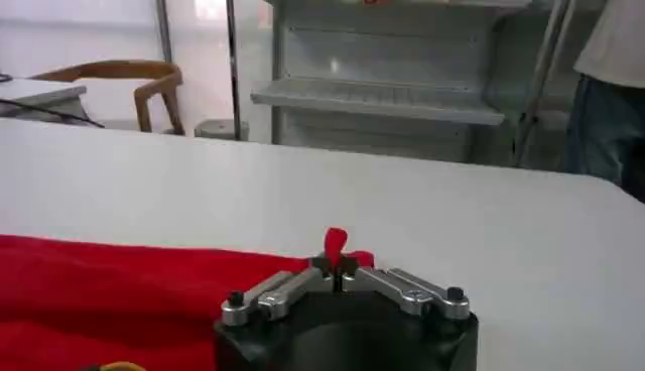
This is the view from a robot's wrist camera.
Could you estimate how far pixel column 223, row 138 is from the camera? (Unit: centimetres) 157.9
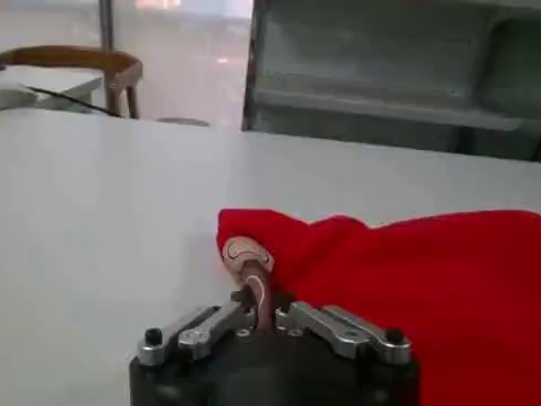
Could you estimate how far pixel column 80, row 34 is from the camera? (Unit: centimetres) 165.0
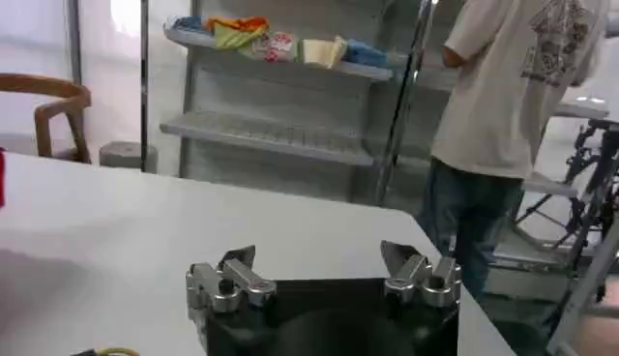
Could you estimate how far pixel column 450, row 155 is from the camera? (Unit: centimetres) 96.0
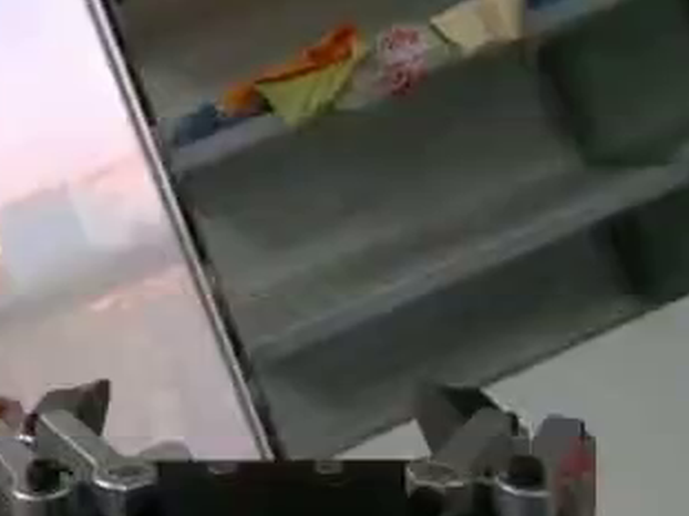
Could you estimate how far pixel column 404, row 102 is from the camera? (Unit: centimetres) 167.4
